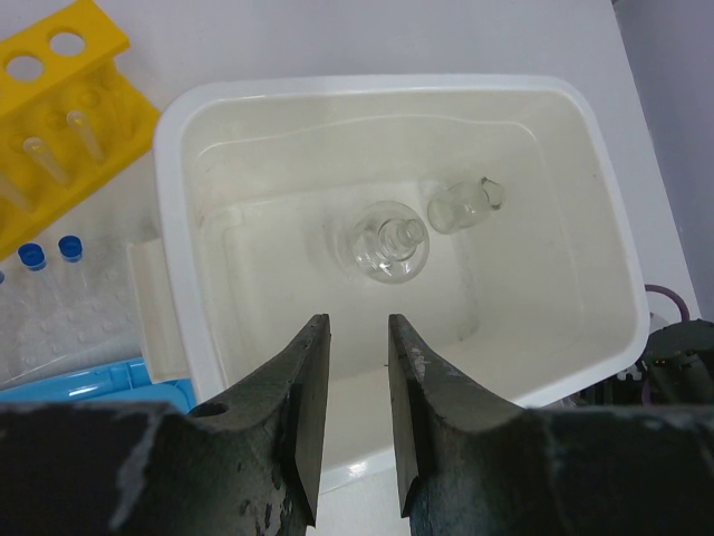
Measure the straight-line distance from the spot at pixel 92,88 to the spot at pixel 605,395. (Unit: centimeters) About 54 cm
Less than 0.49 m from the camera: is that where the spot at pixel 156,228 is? Yes
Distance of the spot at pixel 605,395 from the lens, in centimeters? About 41 cm
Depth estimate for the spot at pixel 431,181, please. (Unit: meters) About 0.48 m
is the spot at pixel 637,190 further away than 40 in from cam No
